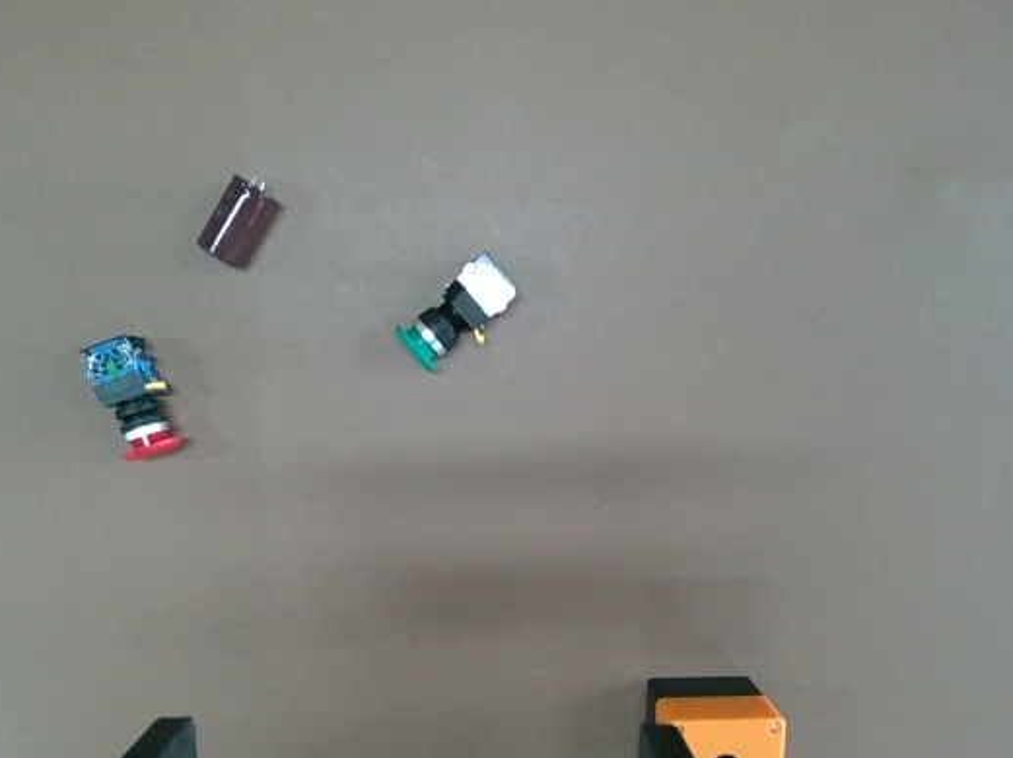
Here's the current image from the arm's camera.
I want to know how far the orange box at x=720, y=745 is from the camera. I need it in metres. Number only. 0.489
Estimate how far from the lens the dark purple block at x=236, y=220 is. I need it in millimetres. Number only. 469
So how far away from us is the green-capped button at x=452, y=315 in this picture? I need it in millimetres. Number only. 481
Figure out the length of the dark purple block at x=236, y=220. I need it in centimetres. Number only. 5.5
